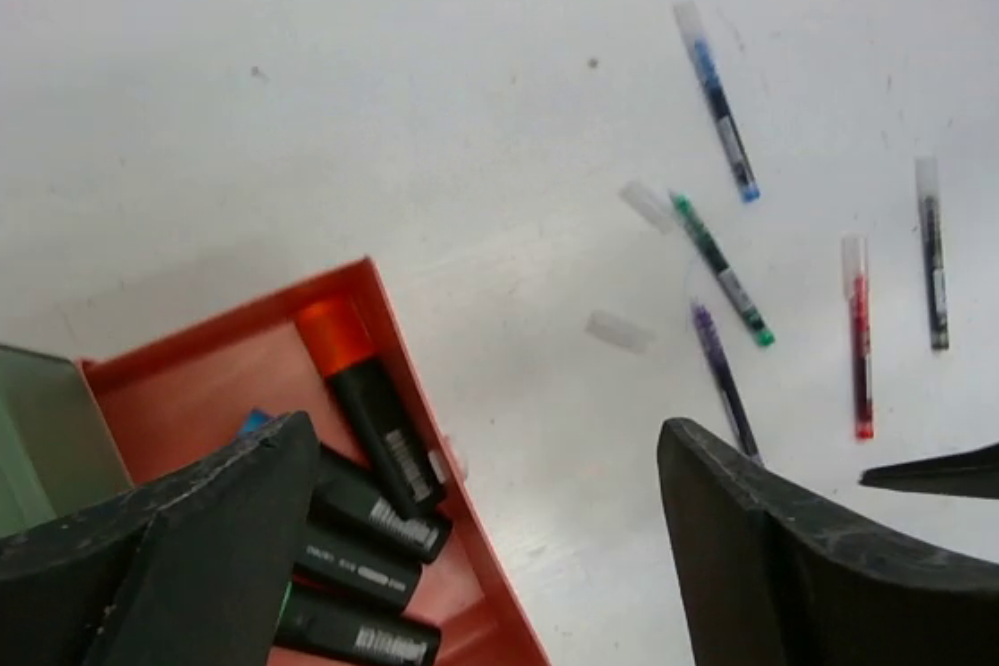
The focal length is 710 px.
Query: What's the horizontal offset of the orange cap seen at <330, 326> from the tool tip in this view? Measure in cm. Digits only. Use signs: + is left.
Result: +7.5
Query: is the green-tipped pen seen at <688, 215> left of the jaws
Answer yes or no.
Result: no
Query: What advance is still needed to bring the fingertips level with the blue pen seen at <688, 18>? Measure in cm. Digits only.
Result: 39.3
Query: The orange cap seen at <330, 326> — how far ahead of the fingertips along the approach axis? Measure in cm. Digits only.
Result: 12.5
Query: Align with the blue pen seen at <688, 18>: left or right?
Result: right
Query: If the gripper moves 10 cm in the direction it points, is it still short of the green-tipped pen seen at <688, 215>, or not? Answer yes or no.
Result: yes
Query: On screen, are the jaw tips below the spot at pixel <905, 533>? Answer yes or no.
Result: no
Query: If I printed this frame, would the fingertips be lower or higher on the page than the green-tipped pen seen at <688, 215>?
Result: lower
